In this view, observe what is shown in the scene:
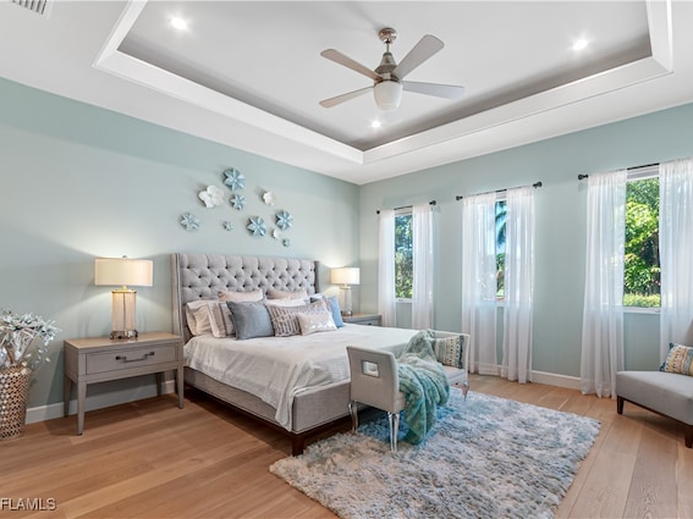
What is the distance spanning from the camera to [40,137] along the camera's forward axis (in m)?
3.33

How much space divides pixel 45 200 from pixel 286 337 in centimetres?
239

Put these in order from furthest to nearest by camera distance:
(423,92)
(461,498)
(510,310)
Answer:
(510,310) → (423,92) → (461,498)

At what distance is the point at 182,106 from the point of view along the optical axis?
11.6 feet

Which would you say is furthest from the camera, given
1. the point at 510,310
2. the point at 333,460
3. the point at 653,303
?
the point at 510,310

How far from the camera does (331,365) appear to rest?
2.74 m

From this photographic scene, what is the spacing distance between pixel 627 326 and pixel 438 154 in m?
2.83

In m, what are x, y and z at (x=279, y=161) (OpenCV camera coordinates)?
(-0.90, -1.32, 5.08)

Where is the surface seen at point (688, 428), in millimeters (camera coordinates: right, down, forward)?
(2406, 1184, 2523)

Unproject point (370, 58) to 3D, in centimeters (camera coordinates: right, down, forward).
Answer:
(21, -169, 313)

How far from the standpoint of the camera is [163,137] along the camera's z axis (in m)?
4.03

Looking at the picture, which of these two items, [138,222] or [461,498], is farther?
[138,222]

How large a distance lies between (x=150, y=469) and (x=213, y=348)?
115 centimetres

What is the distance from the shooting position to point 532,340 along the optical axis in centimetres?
425

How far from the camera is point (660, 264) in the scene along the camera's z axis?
11.2 feet

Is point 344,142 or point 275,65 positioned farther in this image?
point 344,142

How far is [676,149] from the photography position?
3.37 m

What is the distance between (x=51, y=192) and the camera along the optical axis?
133 inches

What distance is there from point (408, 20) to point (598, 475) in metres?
3.25

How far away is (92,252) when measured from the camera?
357 centimetres

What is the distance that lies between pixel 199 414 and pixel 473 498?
8.00ft

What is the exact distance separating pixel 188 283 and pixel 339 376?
7.09 ft

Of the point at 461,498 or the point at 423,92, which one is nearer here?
the point at 461,498
